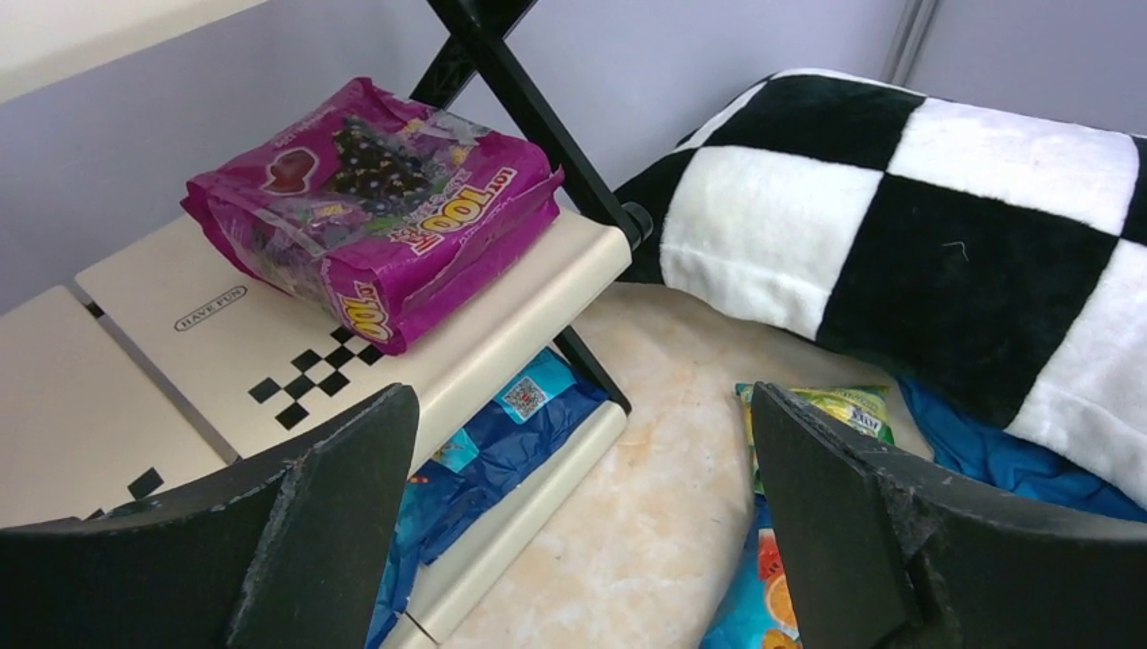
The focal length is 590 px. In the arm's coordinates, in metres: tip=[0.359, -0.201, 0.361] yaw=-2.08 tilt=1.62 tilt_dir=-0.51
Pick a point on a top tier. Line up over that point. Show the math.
Top tier: at (61, 34)
Going straight down, the gripper lands at: (597, 549)
Offset right in the image ≈ -0.096 m
Offset up in the image ≈ 0.029 m
Image right, in the arm's axes = (cos(yaw), sin(yaw)) = (cos(-2.08), sin(-2.08)) = (-0.487, -0.873)
Image up, in the arm's axes = (-sin(yaw), cos(yaw)) = (0.873, -0.487)
Move = offset right × image right + offset up × image up = -0.096 × (-0.487, -0.873) + 0.029 × (0.873, -0.487) = (0.072, 0.070) m
Target = tip + move = (0.359, -0.201) + (0.072, 0.070) = (0.431, -0.131) m
Distance to move = √(0.072² + 0.070²) = 0.100 m
Lined up already (within 0.02 m)? 0.100 ≥ 0.02, so no
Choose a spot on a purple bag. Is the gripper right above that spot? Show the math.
Purple bag: at (384, 208)
Going straight down, the gripper lands at: (597, 549)
Offset right in the image ≈ -0.104 m
Offset up in the image ≈ 0.156 m
Image right, in the arm's axes = (cos(yaw), sin(yaw)) = (cos(-2.08), sin(-2.08)) = (-0.487, -0.873)
Image up, in the arm's axes = (-sin(yaw), cos(yaw)) = (0.873, -0.487)
Move = offset right × image right + offset up × image up = -0.104 × (-0.487, -0.873) + 0.156 × (0.873, -0.487) = (0.187, 0.015) m
Target = tip + move = (0.359, -0.201) + (0.187, 0.015) = (0.546, -0.186) m
Distance to move = √(0.187² + 0.015²) = 0.188 m
Lined up (within 0.02 m)? 0.188 ≥ 0.02, so no
